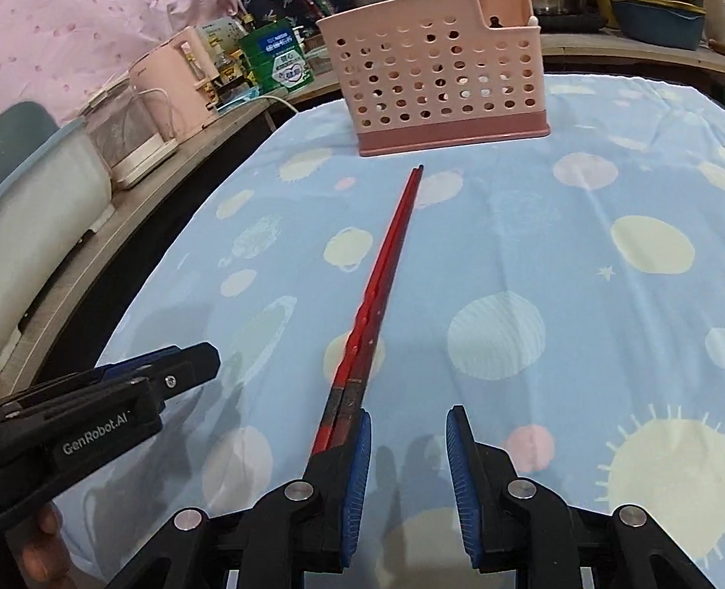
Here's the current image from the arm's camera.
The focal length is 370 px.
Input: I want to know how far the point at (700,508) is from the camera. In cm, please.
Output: around 7 cm
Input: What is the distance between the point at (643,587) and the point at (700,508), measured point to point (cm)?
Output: around 8 cm
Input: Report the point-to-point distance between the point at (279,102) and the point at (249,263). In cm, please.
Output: around 57 cm
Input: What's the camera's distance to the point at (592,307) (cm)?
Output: around 15 cm
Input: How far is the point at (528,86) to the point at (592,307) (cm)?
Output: around 22 cm
